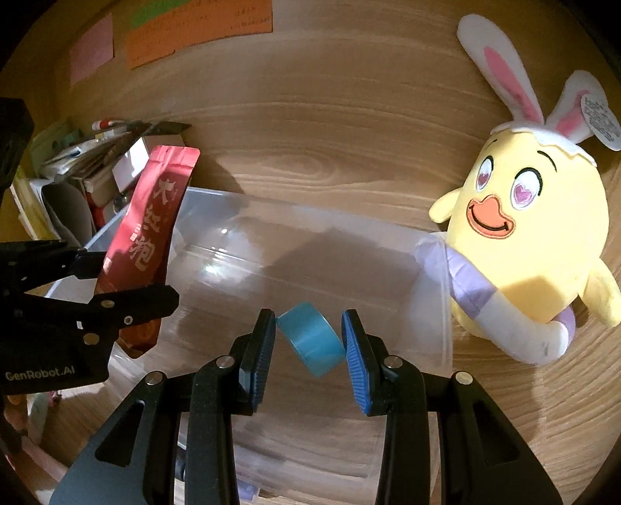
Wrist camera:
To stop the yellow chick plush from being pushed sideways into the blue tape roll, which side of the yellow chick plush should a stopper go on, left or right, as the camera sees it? left
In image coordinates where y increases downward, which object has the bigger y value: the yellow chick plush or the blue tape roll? the blue tape roll
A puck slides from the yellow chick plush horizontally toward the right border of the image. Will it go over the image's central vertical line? no
